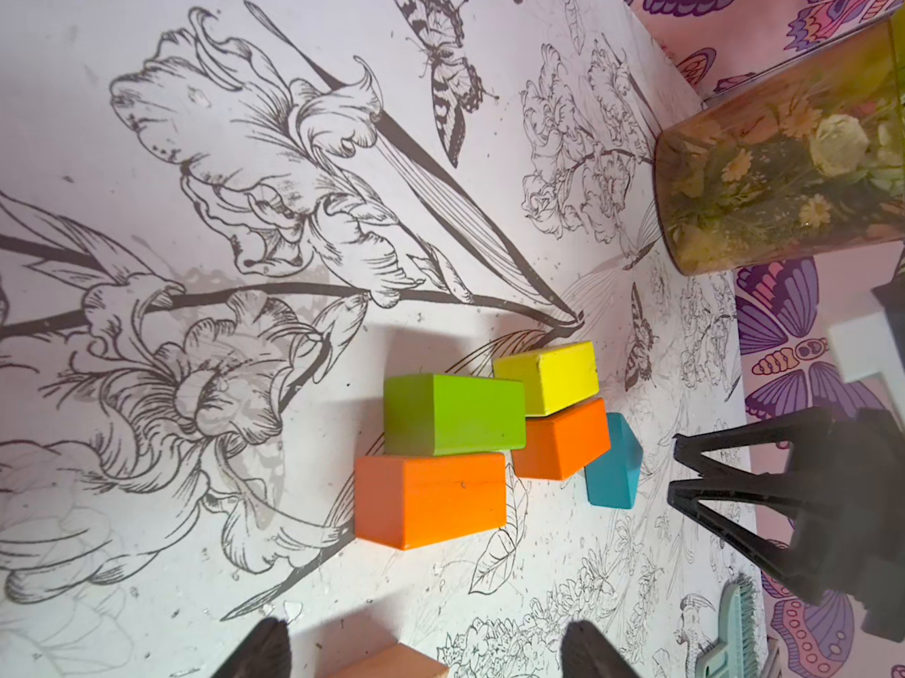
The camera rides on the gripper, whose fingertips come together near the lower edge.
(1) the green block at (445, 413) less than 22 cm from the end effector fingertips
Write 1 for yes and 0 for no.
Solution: 1
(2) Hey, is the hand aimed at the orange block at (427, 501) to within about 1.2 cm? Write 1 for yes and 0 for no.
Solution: 0
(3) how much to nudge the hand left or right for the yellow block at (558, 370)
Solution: Right: 6.6 cm
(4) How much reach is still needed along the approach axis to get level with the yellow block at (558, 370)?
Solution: 15.4 cm
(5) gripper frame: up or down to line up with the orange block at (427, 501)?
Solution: Down
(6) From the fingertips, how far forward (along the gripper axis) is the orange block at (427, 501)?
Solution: 6.9 cm
